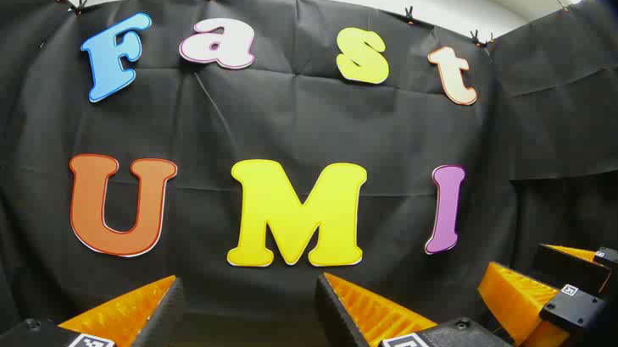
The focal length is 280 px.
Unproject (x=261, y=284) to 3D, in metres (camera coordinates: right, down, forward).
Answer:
(-0.097, 0.285, 0.556)

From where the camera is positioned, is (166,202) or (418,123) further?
(418,123)

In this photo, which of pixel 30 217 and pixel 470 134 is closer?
pixel 30 217

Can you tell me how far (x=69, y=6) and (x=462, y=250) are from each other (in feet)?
5.649

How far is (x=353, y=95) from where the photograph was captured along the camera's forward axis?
671mm

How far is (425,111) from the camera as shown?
2.382 feet

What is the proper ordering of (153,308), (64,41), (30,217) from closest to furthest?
(153,308) → (30,217) → (64,41)

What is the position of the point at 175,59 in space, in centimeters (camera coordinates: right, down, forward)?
(-33.6, -34.6, 59.2)

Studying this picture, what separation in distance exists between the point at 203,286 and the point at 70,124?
0.583 m

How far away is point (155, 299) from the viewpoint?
0.103 m

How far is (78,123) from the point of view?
499 millimetres

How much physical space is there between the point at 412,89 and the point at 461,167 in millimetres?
291

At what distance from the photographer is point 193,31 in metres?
0.626

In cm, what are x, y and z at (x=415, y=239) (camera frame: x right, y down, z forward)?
(28.1, 18.8, 64.5)

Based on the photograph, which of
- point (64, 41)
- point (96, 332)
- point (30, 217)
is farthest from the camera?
point (64, 41)

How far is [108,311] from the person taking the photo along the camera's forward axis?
0.078 m

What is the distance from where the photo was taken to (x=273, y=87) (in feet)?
2.036

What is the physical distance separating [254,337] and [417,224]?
515 millimetres

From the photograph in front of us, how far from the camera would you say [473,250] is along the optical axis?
2.013ft

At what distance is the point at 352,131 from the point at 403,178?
0.190 metres

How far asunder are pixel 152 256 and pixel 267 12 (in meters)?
0.830

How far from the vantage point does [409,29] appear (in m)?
0.801

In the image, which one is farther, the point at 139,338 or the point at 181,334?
the point at 181,334
